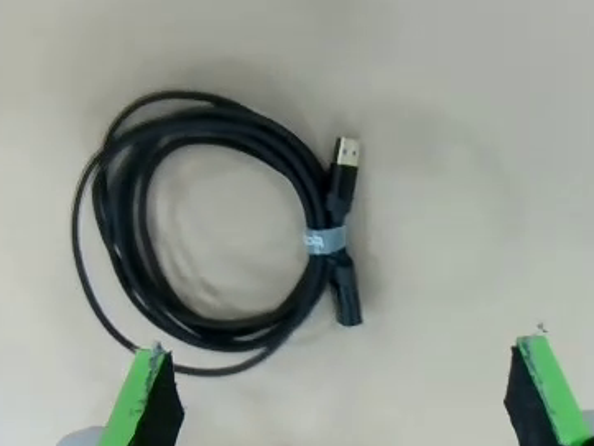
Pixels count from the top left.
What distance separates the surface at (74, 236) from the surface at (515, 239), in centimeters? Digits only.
23.4
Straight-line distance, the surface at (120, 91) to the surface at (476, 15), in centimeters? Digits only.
18.3
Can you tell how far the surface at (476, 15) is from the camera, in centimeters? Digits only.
24.1
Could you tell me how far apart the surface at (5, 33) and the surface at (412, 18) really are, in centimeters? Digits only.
23.6
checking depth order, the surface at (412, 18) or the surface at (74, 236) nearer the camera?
surface at (412, 18)
